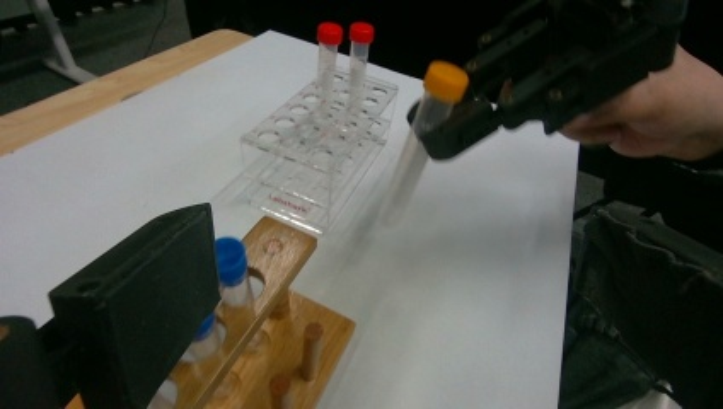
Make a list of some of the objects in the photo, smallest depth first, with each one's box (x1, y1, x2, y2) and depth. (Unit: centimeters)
1. blue-capped test tube: [181, 312, 223, 361]; 14.5 cm
2. blue-capped test tube: [215, 237, 254, 310]; 14.9 cm
3. wooden test tube rack: [171, 216, 355, 409]; 23.1 cm
4. clear plastic tube rack: [213, 68, 397, 235]; 27.7 cm
5. red-capped test tube: [317, 22, 343, 106]; 31.5 cm
6. red-capped test tube: [348, 22, 375, 112]; 33.0 cm

